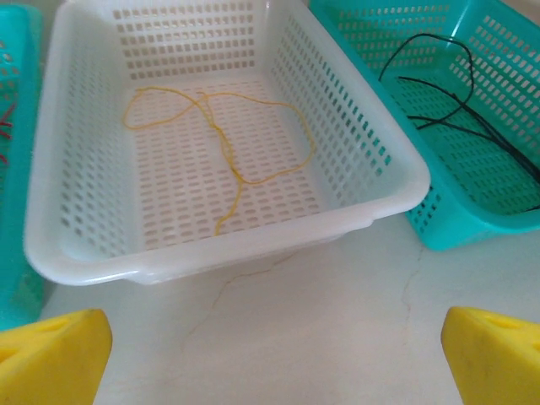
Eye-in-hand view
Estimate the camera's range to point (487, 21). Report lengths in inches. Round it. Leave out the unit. 17
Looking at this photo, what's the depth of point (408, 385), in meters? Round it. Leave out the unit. 0.25
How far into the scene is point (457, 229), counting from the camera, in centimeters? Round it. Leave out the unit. 26
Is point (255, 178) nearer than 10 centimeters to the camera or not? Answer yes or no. No.
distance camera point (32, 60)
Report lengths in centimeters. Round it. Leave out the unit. 29
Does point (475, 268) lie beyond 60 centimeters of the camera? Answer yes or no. No.
